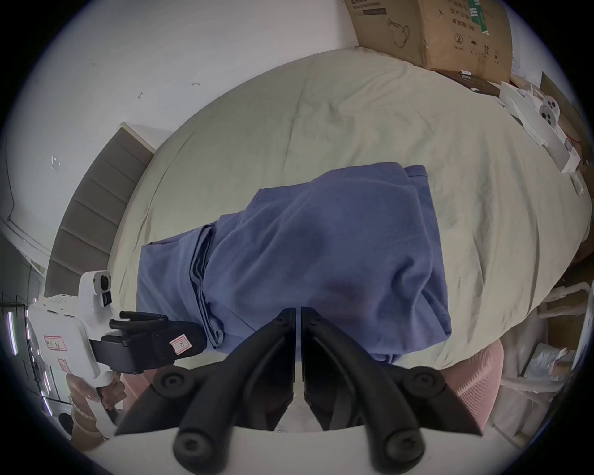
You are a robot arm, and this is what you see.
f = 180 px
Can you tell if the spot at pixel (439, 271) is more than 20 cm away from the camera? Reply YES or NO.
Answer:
NO
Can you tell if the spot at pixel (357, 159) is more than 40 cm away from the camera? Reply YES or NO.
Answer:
NO
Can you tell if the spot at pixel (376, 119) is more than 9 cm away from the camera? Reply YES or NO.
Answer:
YES
